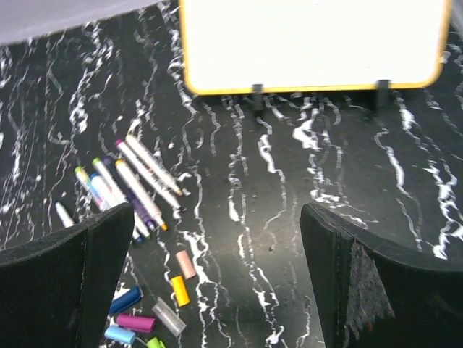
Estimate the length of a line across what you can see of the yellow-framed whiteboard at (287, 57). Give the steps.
Real span ≈ 30.1 cm
Opposite edges: (183, 57), (443, 57)
Apparent span = 443 - 183 = 260 px
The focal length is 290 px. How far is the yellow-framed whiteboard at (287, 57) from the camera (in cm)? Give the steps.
Depth = focal length · real span / apparent span = 290 · 30.1 / 260 = 33.6 cm
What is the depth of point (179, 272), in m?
0.324
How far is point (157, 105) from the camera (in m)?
0.397
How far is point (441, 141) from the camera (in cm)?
33.4
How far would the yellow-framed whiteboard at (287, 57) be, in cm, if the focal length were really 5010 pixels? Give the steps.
Depth = focal length · real span / apparent span = 5010 · 30.1 / 260 = 580.0 cm
